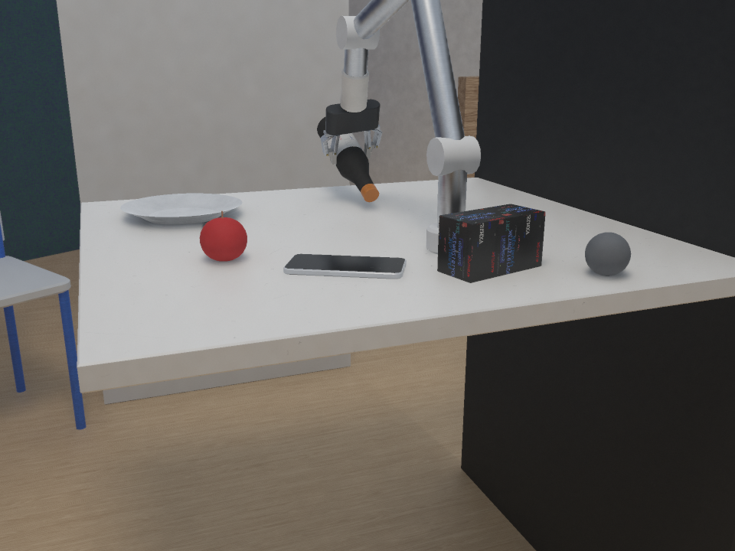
How far into the scene is the ball at [607, 254], counting from the camera? In m, please. Leave out the unit.
Answer: 0.90
Could you estimate how far the plate at [181, 207] is from the camera? In m, please. Leave out the unit.
Answer: 1.32
Compare the depth of pixel [177, 135] and the bottle at [352, 163]; which is closer to the camera?
Answer: bottle at [352, 163]
How far back from the lens is the box at [490, 242]? In m, please. Leave out the unit.
Answer: 0.90
In this image, which is closer: pixel [130, 86] or pixel [344, 138]?
Answer: pixel [344, 138]
